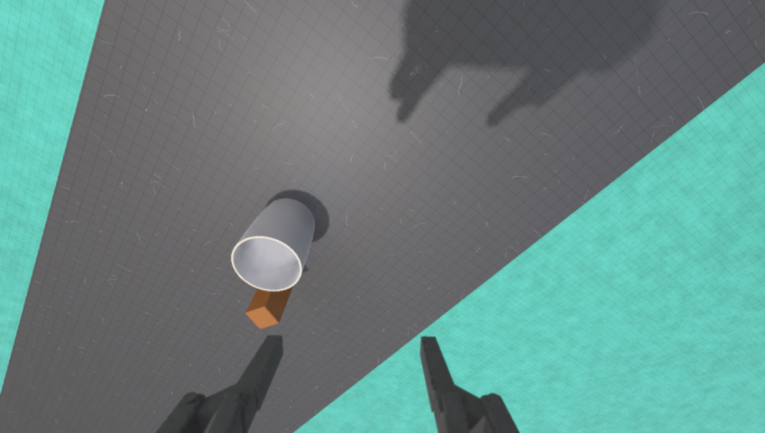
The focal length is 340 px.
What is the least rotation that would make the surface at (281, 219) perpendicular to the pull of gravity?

88 deg

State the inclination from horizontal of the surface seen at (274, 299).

90 deg

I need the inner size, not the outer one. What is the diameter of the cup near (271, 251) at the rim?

2.8 inches

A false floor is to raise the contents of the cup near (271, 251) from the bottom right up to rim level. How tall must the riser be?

3.4 inches

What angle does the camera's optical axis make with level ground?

59 deg

